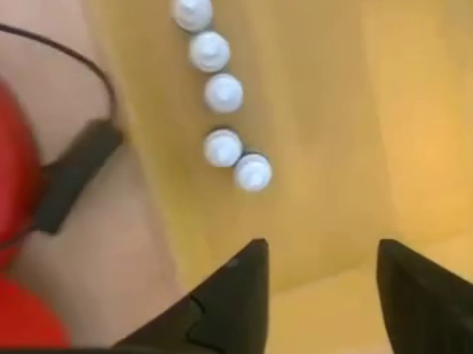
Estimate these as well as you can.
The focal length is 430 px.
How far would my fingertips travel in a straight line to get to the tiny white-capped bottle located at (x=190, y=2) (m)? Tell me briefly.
Around 0.131m, I'd say.
